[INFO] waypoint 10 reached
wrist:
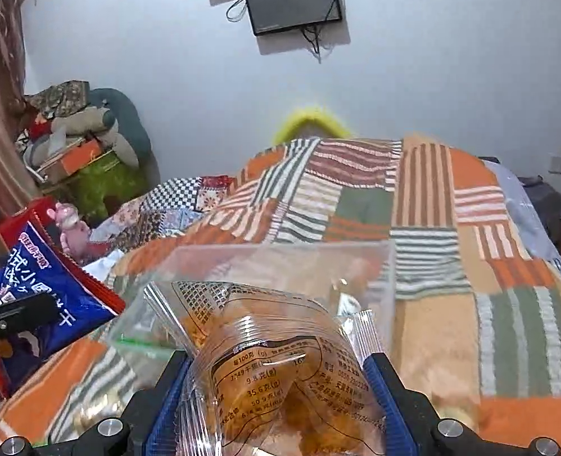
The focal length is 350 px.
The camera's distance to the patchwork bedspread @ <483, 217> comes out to 2 feet.
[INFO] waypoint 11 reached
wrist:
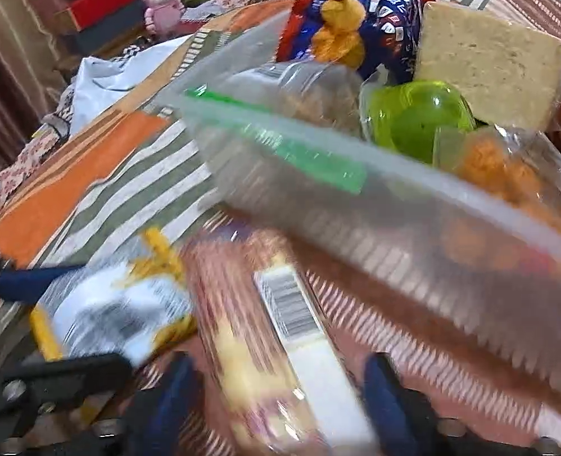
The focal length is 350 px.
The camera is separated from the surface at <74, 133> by 2 feet.
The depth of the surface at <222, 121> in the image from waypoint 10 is 6 feet.
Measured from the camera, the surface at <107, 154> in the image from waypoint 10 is 5 feet away.
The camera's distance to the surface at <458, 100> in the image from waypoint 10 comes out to 5 feet.
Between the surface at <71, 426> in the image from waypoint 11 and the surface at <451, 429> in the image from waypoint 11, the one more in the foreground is the surface at <451, 429> in the image from waypoint 11.
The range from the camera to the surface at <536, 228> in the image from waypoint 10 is 2 feet.
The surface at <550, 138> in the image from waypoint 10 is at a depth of 4 feet.
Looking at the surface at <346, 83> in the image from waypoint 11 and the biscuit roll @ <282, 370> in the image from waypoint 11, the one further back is the surface at <346, 83> in the image from waypoint 11.
